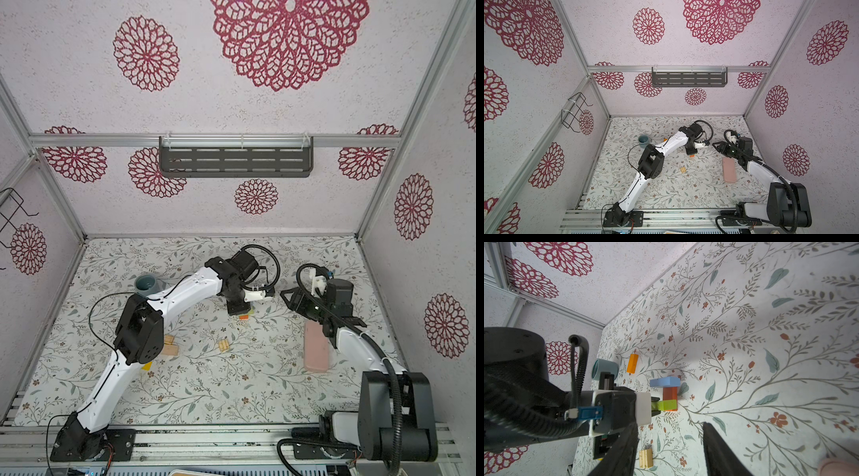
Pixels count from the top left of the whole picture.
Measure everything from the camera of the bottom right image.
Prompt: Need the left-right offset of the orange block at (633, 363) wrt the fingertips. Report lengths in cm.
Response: 11.5 cm left

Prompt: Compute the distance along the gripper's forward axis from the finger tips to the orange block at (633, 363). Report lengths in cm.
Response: 29.8 cm

